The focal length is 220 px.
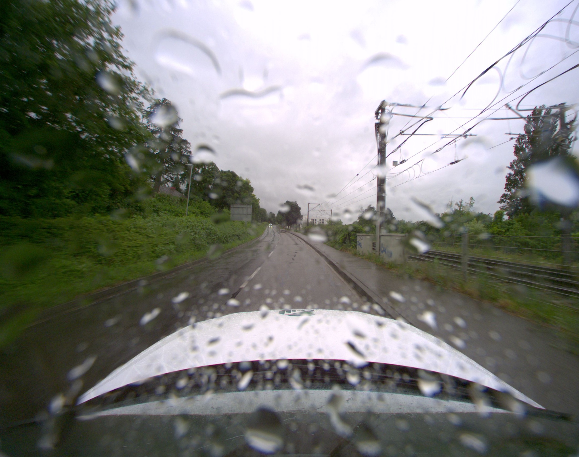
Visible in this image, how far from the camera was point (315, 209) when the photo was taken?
49192mm

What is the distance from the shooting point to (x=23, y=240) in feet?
19.0

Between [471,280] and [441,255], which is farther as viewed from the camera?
[441,255]

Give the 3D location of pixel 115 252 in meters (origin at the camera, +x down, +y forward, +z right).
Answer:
(0.83, 7.21, -5.92)

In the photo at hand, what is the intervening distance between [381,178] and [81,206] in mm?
16228

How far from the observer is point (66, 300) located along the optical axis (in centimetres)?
435

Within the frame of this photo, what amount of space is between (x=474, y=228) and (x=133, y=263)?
107 feet

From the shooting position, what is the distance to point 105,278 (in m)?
5.68

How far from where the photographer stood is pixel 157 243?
920 centimetres

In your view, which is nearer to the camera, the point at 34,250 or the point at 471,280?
the point at 471,280

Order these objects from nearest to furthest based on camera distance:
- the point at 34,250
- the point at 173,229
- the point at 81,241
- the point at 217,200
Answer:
the point at 34,250, the point at 81,241, the point at 173,229, the point at 217,200

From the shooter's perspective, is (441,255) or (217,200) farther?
(217,200)

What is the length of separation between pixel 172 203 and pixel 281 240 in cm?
1407

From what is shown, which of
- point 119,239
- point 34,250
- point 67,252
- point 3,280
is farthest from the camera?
point 119,239

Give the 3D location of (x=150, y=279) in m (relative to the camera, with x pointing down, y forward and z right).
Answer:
(1.64, 6.83, -4.50)

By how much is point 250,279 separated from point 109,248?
498cm

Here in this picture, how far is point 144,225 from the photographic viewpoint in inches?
409

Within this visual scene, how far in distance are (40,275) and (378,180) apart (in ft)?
36.0

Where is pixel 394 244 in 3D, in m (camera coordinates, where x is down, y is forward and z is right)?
(0.59, 7.60, 3.53)

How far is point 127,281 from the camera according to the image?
6.00 metres

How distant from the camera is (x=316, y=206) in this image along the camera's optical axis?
4924cm

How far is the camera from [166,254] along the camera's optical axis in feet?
29.5

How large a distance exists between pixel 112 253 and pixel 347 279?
758 centimetres
